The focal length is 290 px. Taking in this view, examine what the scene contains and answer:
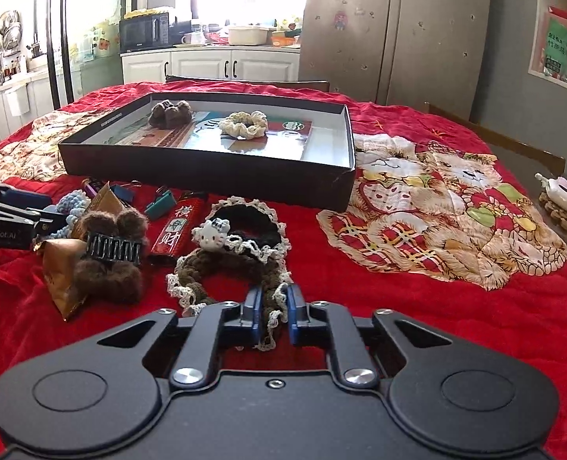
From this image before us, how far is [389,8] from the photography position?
985 mm

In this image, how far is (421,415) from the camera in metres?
0.042

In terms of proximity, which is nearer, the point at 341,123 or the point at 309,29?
the point at 341,123

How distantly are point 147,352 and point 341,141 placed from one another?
1.092ft

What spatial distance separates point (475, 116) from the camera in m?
1.225

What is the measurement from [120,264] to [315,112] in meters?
0.344

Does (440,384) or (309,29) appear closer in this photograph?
(440,384)

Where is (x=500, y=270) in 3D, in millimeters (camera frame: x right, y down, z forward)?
(187, 36, 198)

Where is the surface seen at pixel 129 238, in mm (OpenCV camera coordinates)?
(-93, 6, 159)

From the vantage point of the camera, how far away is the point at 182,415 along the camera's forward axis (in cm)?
4.3

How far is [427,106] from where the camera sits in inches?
23.91

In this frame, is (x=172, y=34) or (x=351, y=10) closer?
(x=351, y=10)

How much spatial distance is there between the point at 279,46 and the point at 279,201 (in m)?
1.744

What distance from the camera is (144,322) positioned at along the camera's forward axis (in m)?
0.077

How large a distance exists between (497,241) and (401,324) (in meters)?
0.227

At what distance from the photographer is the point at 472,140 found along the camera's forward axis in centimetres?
44.3

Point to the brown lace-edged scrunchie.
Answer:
(230, 272)

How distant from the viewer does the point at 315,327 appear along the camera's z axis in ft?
0.294
